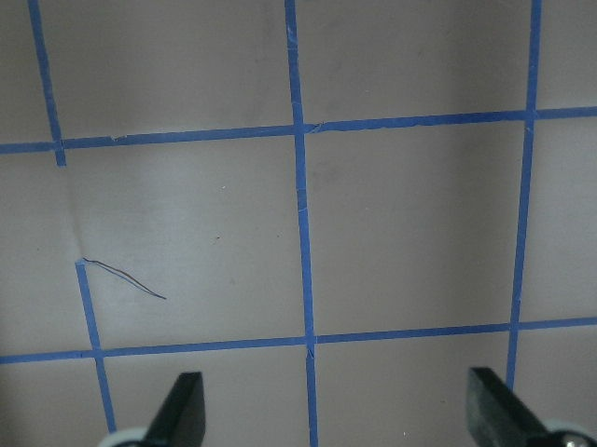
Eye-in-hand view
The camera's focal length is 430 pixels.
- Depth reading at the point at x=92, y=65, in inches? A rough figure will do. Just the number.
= 17
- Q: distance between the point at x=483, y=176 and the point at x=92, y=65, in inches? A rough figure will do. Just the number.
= 16
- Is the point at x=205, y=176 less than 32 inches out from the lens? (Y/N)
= Y
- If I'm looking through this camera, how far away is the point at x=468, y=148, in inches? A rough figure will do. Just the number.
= 18
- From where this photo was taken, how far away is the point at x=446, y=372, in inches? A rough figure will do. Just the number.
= 20
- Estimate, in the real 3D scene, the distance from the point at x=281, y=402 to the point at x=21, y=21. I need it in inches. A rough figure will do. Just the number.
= 19
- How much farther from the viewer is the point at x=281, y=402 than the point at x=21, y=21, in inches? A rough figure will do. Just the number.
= 4
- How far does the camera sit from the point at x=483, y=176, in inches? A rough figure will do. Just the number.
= 18
